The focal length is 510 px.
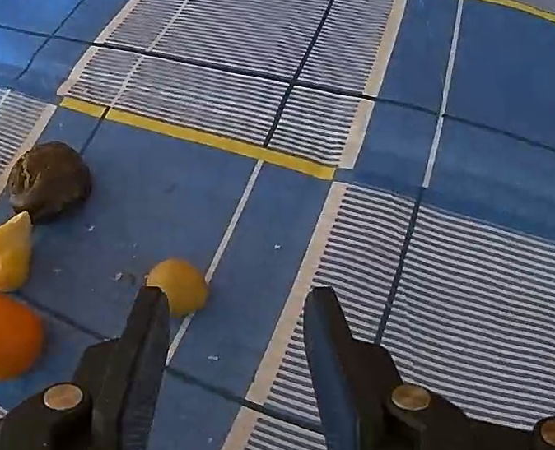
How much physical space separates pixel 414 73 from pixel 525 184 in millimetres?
85

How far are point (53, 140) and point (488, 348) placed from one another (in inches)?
9.59

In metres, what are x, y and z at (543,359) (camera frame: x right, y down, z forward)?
(0.109, 0.058, 0.183)

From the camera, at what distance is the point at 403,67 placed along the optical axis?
0.259 meters

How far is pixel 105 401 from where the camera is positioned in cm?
7.8

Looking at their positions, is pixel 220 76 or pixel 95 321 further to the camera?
pixel 220 76

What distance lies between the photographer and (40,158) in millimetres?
227

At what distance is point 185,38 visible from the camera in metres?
0.287

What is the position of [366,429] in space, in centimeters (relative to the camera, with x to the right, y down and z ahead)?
(1.5, 3.5, 8.0)

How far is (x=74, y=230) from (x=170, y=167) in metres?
0.057

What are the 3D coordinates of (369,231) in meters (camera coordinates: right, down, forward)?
(0.040, 0.003, 0.219)

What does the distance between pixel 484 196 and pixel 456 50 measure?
94 mm

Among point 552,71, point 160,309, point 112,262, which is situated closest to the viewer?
point 160,309

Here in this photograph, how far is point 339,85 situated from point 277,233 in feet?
0.292

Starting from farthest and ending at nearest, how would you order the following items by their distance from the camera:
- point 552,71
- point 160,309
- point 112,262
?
point 552,71 → point 112,262 → point 160,309

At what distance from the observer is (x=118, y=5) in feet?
1.019

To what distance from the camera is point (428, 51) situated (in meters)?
0.262

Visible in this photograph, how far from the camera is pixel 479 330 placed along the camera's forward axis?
0.636ft

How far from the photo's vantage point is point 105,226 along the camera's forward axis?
233 mm

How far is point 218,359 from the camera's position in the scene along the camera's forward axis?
200mm

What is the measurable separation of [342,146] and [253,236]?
0.062m

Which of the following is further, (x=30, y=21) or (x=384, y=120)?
(x=30, y=21)

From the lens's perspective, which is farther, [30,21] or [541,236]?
[30,21]
